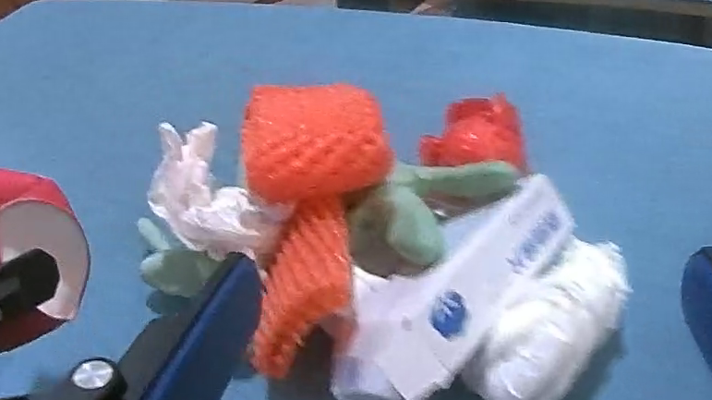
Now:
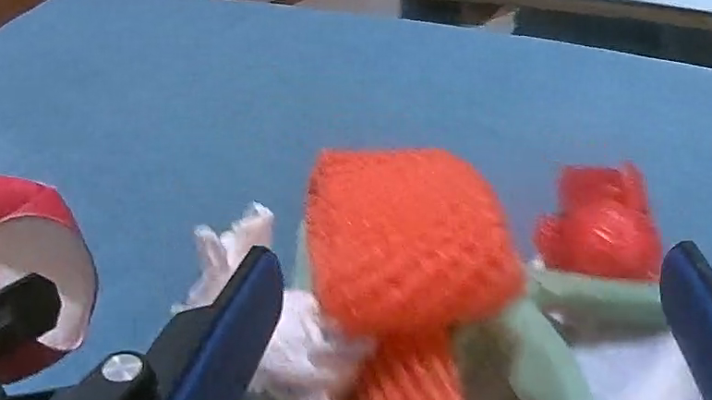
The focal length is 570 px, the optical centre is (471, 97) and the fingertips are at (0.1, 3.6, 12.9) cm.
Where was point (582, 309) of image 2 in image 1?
[449, 190]
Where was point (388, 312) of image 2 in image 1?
[293, 179]
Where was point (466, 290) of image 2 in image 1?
[352, 164]
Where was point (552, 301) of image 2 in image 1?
[427, 188]
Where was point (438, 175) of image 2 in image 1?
[340, 97]
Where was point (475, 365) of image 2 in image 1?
[368, 238]
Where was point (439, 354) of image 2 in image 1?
[334, 215]
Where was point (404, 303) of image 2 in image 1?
[305, 173]
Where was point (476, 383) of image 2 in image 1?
[370, 254]
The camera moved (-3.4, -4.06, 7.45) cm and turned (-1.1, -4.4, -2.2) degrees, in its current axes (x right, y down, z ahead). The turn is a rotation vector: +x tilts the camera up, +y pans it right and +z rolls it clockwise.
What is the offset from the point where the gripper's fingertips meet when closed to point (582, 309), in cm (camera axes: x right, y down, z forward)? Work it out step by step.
Match in image 1: (449, 190)
Lens distortion: too large to triangulate
Estimated depth ≈ 19.8 cm
Right of the camera ≈ 4.1 cm
Down from the camera ≈ 7.8 cm
From the fingertips = (right, down, depth) − fingertips = (4.1, 7.8, 19.8) − (0.1, 3.6, 12.9) = (4.0, 4.2, 6.9) cm
Between the fingers? no
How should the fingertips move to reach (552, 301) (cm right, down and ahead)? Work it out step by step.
Match in image 1: (427, 188)
Lens distortion: too large to triangulate
Estimated depth ≈ 20.7 cm
Right of the camera ≈ 3.1 cm
Down from the camera ≈ 7.8 cm
From the fingertips = (right, down, depth) − fingertips = (3.1, 7.8, 20.7) − (0.1, 3.6, 12.9) = (3.0, 4.2, 7.8) cm
Between the fingers? no
